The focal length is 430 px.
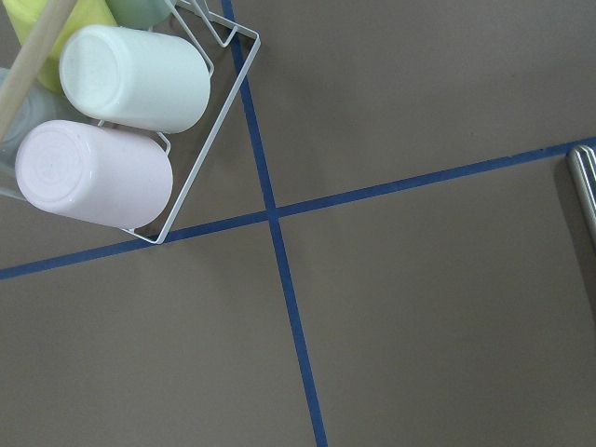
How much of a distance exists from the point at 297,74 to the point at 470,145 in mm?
182

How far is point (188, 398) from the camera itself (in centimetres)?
40.5

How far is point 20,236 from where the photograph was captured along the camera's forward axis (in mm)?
423

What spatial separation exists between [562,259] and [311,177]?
0.813 ft

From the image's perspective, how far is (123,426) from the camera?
404 millimetres

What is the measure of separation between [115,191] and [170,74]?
0.291 ft

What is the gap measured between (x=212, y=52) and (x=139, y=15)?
97mm

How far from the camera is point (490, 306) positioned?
403 mm

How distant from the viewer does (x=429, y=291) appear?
1.332 ft

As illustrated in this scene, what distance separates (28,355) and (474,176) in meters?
0.460

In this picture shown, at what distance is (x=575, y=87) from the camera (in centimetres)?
41.8

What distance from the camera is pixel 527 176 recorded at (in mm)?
412

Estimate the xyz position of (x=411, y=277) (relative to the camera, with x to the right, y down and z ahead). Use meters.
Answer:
(0.106, 0.049, 0.408)

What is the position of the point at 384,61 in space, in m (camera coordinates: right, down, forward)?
(0.084, -0.162, 0.427)

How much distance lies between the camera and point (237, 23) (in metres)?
0.436

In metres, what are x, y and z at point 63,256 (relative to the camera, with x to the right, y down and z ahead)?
(-0.228, 0.030, 0.420)

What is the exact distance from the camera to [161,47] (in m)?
0.294

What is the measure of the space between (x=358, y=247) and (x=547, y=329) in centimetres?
18.9

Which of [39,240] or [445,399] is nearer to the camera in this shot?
[445,399]
